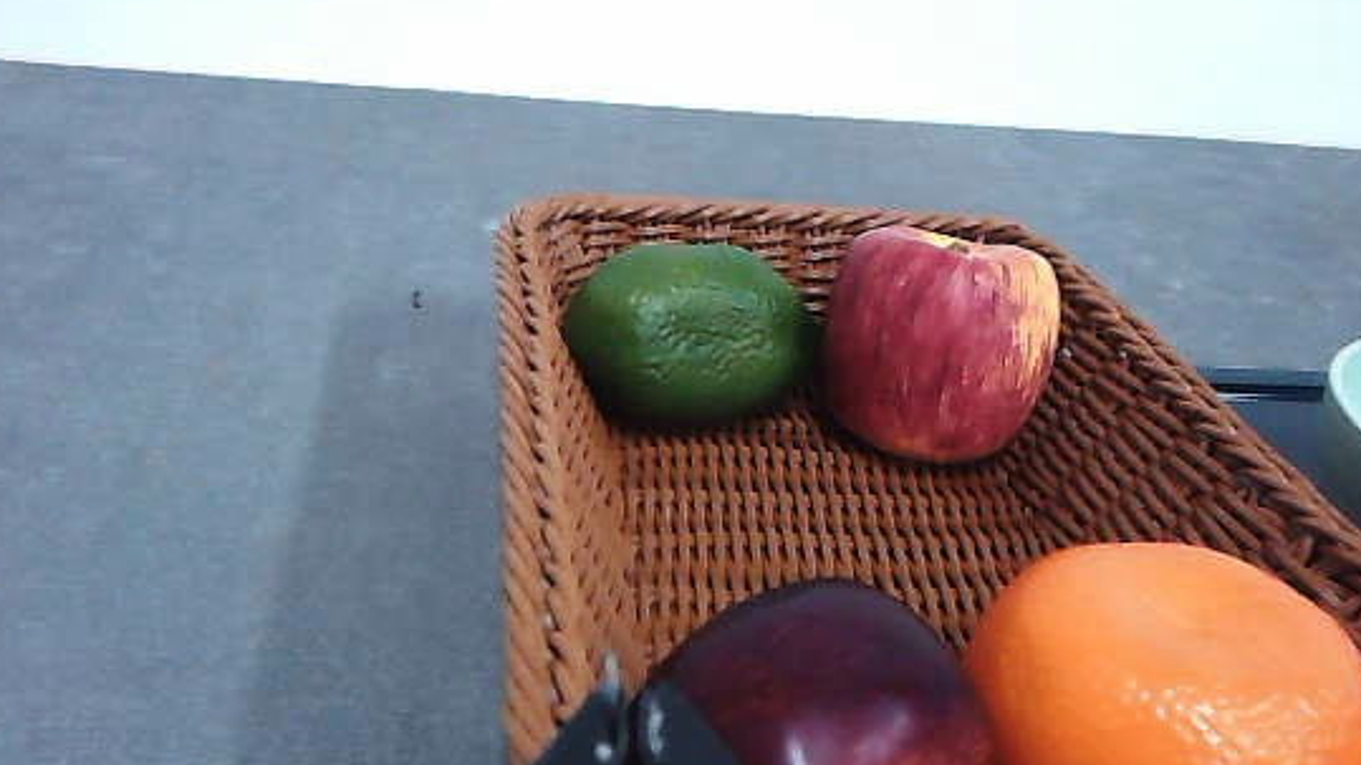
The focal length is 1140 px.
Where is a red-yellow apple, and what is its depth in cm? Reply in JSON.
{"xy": [940, 321], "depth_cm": 33.1}
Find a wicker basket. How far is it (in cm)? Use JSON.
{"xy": [637, 533], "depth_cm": 33.1}
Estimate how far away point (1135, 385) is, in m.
0.339
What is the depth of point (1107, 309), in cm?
36.1
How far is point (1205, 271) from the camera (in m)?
0.572
